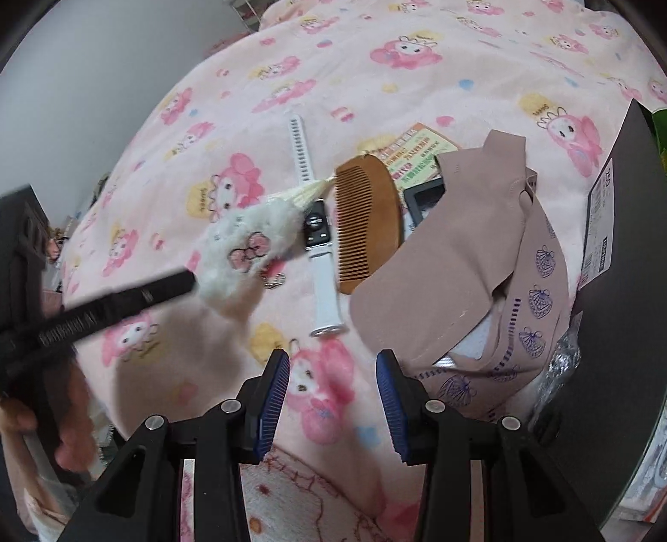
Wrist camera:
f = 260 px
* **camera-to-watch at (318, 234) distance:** 217 mm
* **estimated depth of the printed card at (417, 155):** 199 mm
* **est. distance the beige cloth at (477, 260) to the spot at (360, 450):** 131 mm
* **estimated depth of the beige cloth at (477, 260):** 129 mm
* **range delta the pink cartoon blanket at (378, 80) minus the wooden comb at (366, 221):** 47 mm
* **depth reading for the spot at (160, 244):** 271 mm
